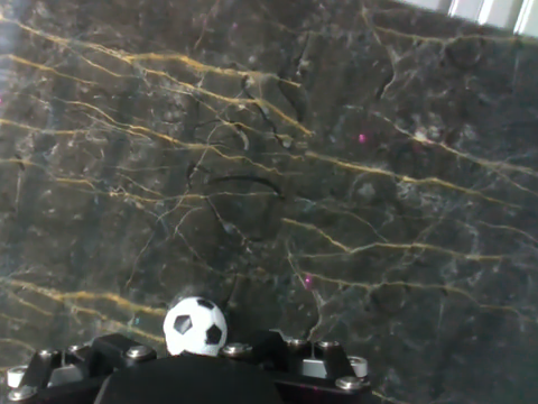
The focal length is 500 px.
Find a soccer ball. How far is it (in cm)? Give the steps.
Position in the image: (194, 324)
Endpoints: (164, 326), (225, 326)
Size in the image = 225 - 164 = 61 px
Actual size: about 3.4 cm
Depth = focal length * actual size / size in the image = 500 * 3.4 / 61 = 27.9 cm
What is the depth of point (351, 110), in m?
0.29
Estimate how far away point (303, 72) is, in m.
0.29
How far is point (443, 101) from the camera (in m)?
0.29
